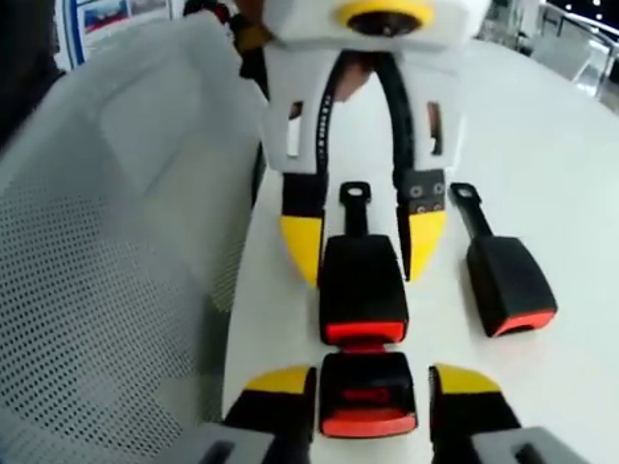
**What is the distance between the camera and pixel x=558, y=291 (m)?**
0.155 metres

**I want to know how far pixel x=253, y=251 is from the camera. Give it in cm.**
21.8 centimetres

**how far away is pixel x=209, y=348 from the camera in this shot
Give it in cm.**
18.1 centimetres

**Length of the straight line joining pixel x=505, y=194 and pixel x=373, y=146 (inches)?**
6.2 inches

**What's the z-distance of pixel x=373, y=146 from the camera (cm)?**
30.4 centimetres

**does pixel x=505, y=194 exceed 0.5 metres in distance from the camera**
no

